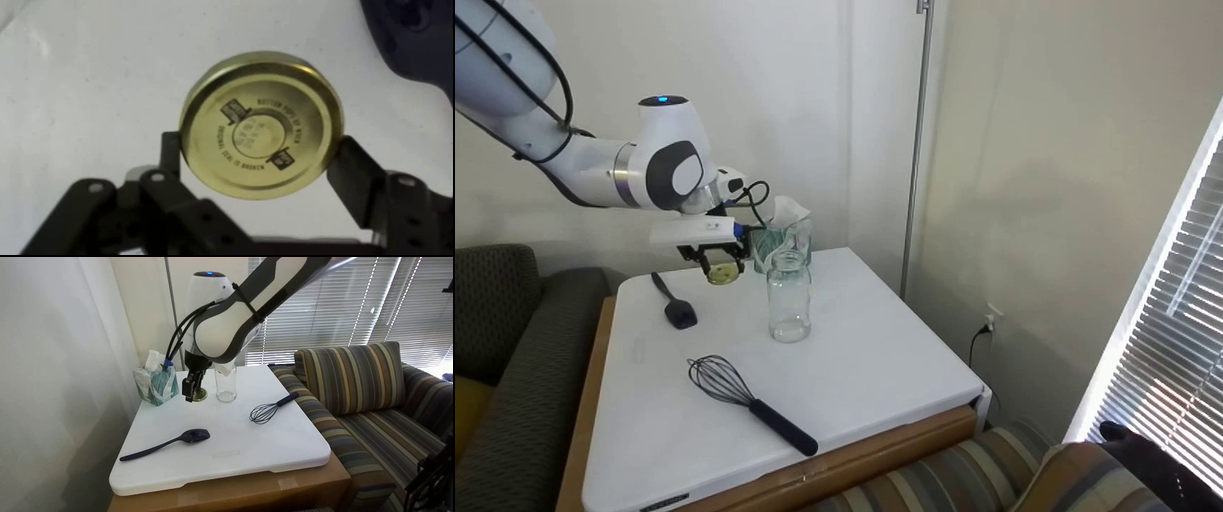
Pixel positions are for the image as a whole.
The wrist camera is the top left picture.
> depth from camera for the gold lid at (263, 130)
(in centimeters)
15.5 cm
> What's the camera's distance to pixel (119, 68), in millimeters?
257 mm
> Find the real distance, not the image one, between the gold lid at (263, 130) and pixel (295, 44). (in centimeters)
10.7 cm
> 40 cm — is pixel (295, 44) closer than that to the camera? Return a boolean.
true
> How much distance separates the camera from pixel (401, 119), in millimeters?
276 mm
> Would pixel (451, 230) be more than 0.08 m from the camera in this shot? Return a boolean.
true
